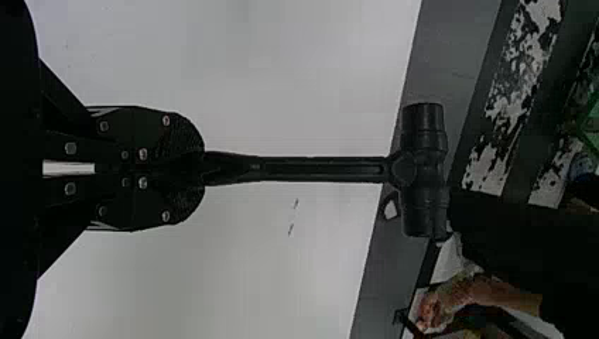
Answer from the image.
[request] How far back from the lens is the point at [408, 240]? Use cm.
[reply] Around 165.0 centimetres.
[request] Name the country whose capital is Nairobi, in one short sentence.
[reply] Nairobi is the capital of Kenya.
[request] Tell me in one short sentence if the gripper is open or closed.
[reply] The gripper is closed around the end of a handle.
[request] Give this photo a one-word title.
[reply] Mallet
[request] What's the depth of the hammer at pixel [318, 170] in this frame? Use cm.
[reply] The depth is 17.8 centimetres.
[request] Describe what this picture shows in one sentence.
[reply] A black gripper holds a black mallet by its handle above a white surface, with a person's hand and some clutter visible at the lower right.
